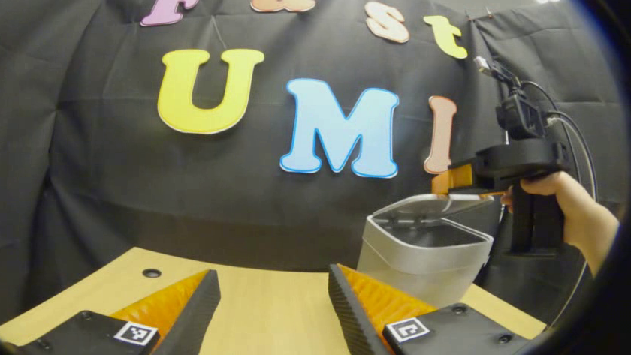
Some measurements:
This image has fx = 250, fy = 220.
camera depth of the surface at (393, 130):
0.80 m.
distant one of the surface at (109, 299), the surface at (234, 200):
The surface at (234, 200).
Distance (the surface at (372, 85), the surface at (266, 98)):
0.40 m.
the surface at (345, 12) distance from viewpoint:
0.76 m.
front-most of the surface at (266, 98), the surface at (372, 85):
The surface at (266, 98).
